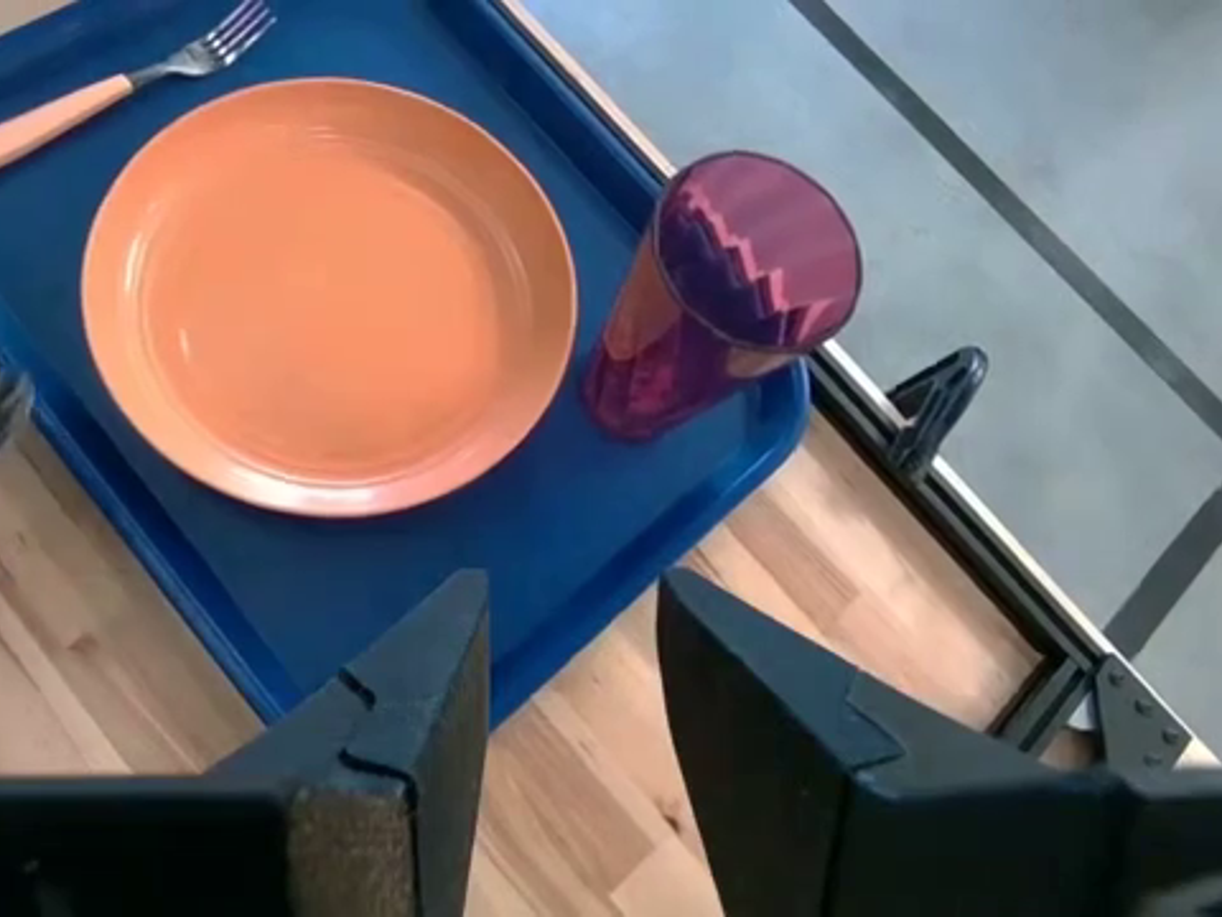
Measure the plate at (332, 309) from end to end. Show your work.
Actual span ≈ 24.8 cm
Edges: (82, 298), (574, 298)
Apparent span = 574 - 82 = 492 px
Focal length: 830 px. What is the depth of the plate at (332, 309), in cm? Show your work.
Distance = focal length · actual span / apparent span = 830 · 24.8 / 492 = 41.8 cm
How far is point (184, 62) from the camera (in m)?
0.484
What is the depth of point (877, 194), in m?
1.734
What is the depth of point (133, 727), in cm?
38.2
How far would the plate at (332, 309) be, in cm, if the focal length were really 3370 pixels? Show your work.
Distance = focal length · actual span / apparent span = 3370 · 24.8 / 492 = 169.9 cm
